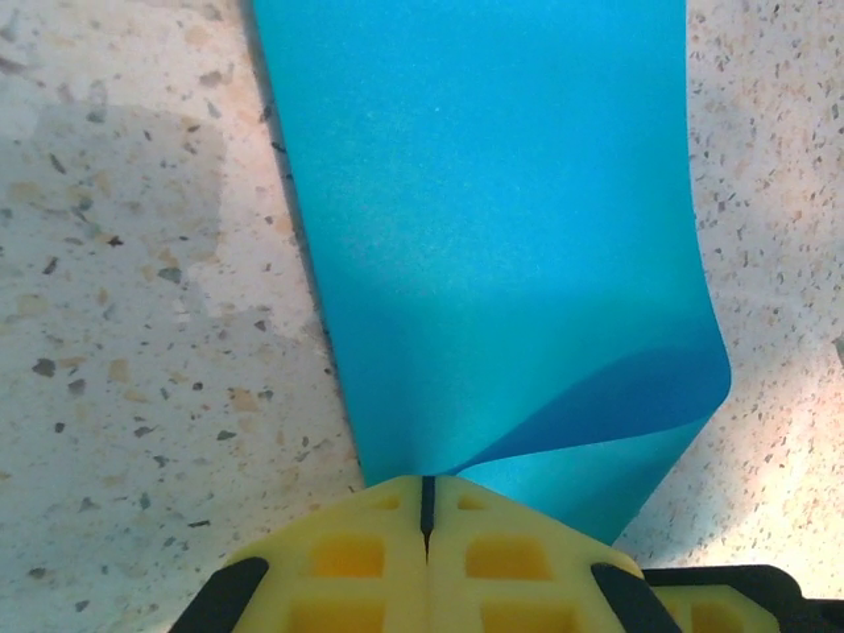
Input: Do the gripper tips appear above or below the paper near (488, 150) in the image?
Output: below
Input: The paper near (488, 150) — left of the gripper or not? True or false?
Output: false
